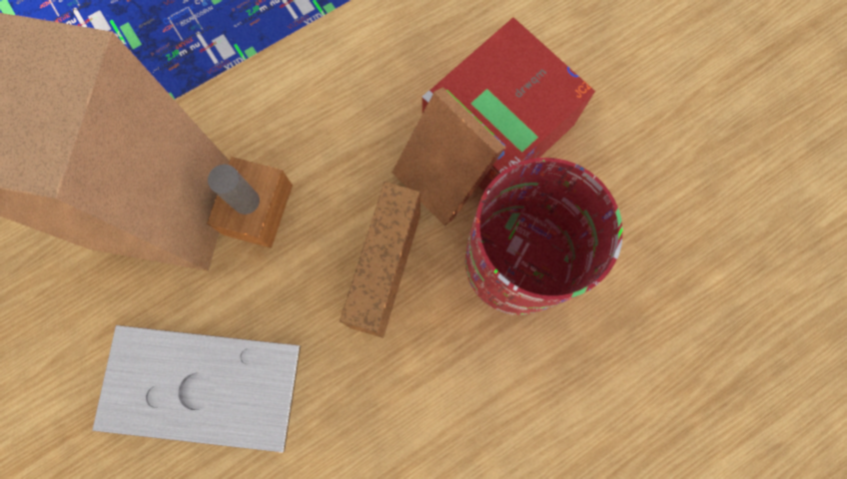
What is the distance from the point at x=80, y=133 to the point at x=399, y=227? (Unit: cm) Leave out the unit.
21.9

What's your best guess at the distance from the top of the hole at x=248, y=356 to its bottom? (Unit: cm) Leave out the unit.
0.3

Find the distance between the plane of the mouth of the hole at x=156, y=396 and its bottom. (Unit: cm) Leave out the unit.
0.3

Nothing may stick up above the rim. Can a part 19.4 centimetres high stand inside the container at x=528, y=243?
Nope

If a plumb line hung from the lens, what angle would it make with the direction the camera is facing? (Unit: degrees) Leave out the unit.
13

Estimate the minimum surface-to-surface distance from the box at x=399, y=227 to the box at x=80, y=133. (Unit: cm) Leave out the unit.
13.6

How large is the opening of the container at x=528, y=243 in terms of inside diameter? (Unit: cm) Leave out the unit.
9.3

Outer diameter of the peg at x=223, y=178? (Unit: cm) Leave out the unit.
2.3

